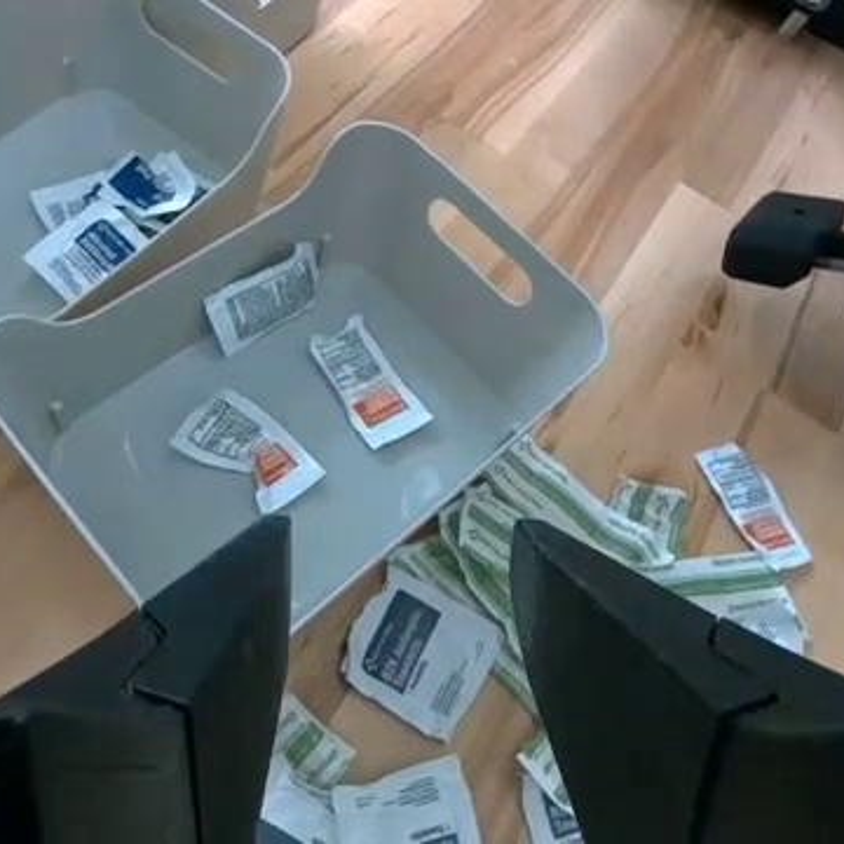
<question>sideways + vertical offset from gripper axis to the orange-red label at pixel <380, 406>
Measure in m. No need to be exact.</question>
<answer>Right: 0.01 metres and down: 0.05 metres.</answer>
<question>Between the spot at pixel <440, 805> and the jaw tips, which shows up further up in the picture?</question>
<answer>The jaw tips.</answer>
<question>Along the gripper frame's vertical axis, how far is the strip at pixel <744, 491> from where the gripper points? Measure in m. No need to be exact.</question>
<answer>Down: 0.09 metres.</answer>
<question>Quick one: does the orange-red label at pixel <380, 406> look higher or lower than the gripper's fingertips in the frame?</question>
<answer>Higher.</answer>
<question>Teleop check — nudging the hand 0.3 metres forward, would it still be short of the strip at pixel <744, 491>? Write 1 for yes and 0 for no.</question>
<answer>0</answer>
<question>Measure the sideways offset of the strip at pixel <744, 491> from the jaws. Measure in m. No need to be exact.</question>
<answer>Right: 0.18 metres.</answer>
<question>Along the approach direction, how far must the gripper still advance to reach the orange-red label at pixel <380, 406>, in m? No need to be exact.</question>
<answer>Approximately 0.22 metres.</answer>
